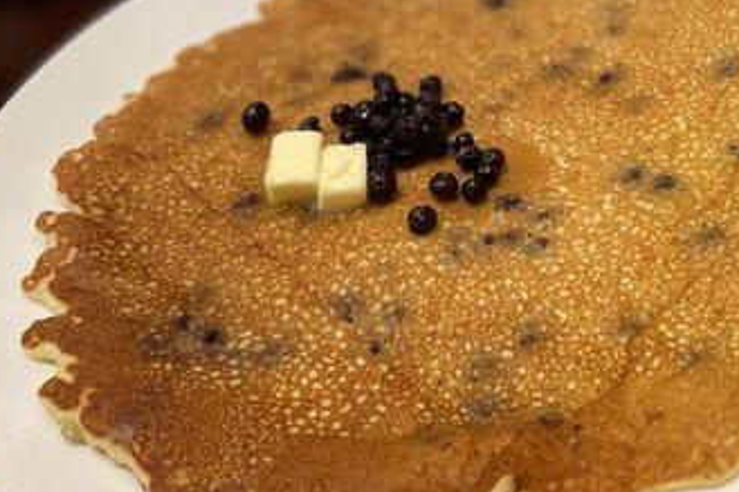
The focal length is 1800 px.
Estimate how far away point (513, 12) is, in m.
0.546
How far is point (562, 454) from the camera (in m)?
0.414
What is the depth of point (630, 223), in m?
0.461
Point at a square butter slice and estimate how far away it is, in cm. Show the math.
Pixel: (293, 169)
Opposite edges: (284, 205), (304, 133)
Size in the image = √((304 - 284)² + (205 - 133)²) = 75 px
Physical size ≈ 2.0 cm
Depth = focal length · physical size / size in the image = 1800 · 2.0 / 75 = 48.0 cm
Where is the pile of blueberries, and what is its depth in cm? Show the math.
Pixel: (407, 142)
Opposite edges: (254, 102), (499, 174)
Size in the image = √((499 - 254)² + (174 - 102)²) = 255 px
Physical size ≈ 7.1 cm
Depth = focal length · physical size / size in the image = 1800 · 7.1 / 255 = 50.1 cm
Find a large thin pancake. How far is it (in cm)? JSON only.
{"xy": [524, 295], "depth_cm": 45.2}
